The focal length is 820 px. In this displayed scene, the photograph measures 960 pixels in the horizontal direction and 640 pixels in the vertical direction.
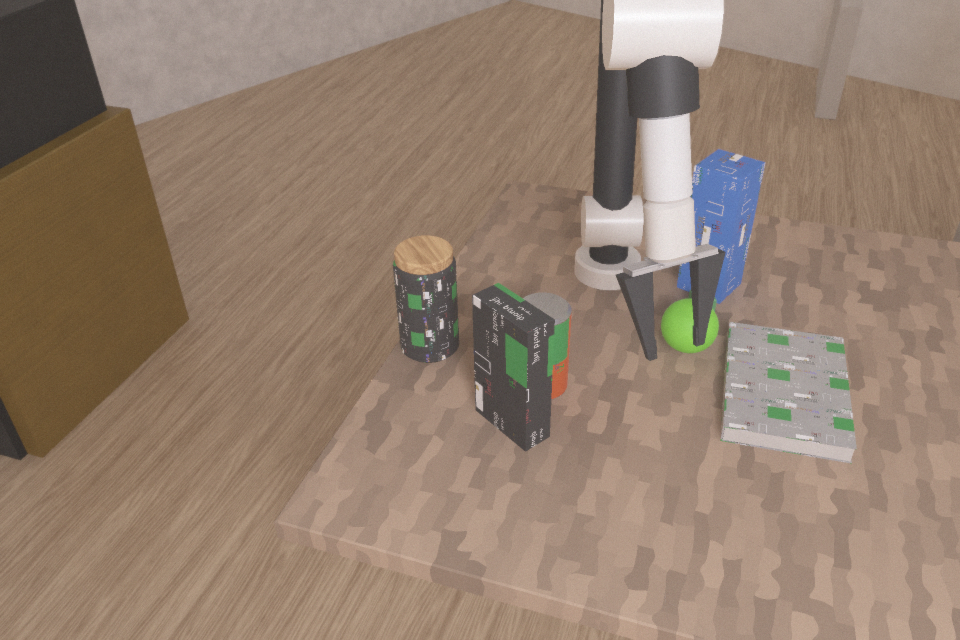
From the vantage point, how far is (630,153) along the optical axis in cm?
112.4

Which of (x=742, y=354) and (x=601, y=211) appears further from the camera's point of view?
(x=601, y=211)

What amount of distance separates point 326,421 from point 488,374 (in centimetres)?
130.3

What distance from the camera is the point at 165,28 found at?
3.715m

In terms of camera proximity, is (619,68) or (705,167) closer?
(619,68)

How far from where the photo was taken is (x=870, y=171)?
128.64 inches

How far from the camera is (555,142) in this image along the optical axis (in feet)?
11.635

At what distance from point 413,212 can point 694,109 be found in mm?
2464

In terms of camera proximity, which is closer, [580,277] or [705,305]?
[705,305]

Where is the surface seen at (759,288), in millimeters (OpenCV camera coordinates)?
(407, -46, 1202)

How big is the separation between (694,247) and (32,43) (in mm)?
1768

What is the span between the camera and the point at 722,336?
1111 mm

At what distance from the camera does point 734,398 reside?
38.43 inches

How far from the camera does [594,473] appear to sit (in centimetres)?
91.4

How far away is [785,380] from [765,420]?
8.2cm

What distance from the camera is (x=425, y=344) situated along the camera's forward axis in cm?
105.1

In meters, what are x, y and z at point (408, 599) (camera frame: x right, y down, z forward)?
(-0.149, 0.582, 1.718)
